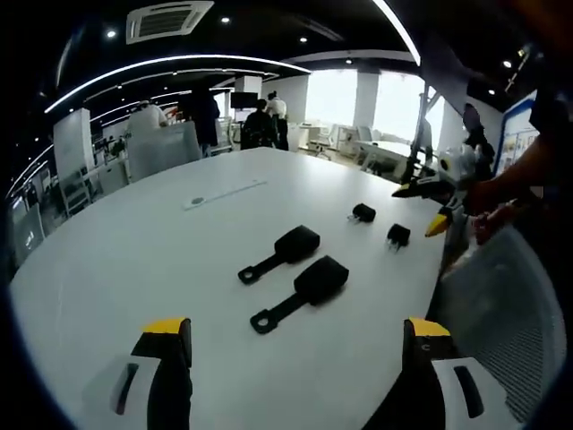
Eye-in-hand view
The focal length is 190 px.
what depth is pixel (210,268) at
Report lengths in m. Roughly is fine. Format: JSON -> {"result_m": 0.30}
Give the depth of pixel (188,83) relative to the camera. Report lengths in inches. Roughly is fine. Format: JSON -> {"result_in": 149}
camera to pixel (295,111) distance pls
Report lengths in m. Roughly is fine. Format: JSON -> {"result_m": 4.99}
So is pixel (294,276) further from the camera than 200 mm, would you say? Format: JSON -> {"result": true}
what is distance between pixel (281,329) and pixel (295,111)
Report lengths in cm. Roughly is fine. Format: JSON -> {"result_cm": 602}
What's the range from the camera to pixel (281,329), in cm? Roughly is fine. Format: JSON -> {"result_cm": 22}
